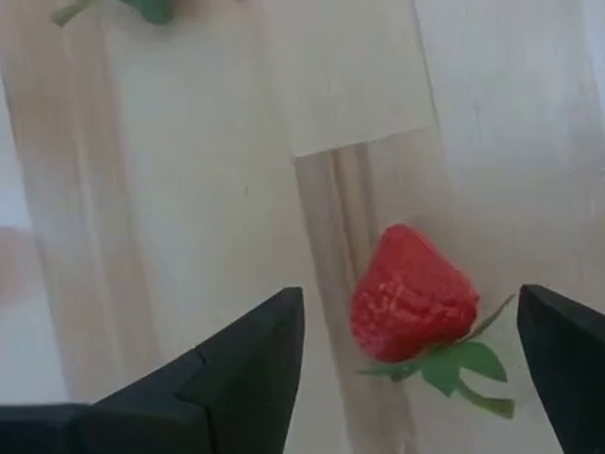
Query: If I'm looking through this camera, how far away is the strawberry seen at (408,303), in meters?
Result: about 0.112 m
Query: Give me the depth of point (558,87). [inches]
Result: about 5.1 in
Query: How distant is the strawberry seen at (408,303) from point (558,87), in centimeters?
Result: about 7.8 cm
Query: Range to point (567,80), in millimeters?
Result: about 128 mm
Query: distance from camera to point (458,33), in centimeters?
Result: about 13.4 cm
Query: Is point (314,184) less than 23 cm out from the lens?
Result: yes
